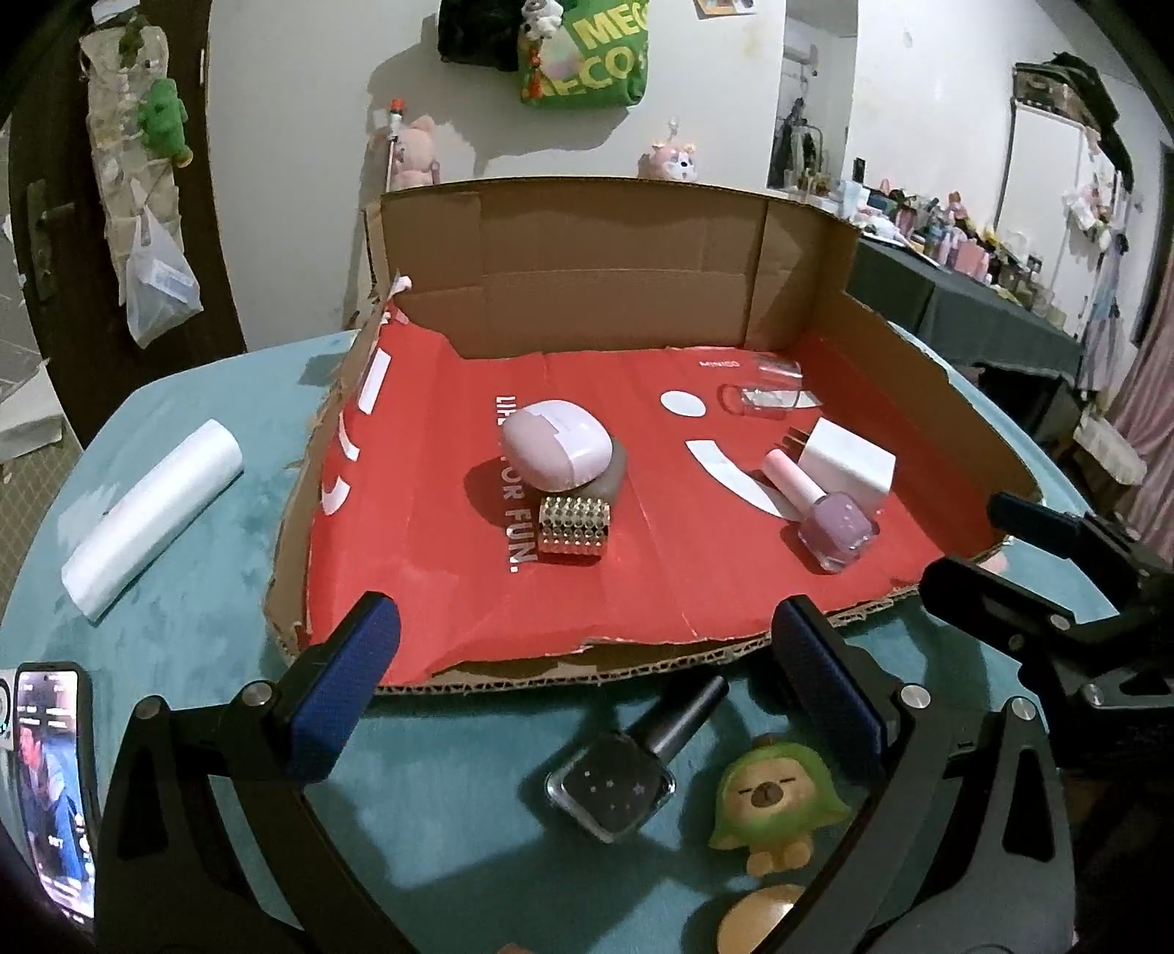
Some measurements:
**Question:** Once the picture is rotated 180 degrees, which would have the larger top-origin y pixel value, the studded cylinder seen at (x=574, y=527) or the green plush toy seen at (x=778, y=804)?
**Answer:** the studded cylinder

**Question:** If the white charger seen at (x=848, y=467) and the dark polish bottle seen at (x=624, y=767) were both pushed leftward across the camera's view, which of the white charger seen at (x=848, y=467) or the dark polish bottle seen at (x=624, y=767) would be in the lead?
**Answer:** the dark polish bottle

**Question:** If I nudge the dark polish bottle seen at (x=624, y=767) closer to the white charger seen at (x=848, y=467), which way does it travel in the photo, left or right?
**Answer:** right

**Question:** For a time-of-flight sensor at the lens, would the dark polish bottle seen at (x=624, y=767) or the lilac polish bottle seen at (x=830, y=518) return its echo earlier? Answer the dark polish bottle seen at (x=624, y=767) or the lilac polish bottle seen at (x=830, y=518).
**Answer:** the dark polish bottle

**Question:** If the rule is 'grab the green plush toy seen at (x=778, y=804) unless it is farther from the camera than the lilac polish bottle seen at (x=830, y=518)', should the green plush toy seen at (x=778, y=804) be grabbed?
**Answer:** yes

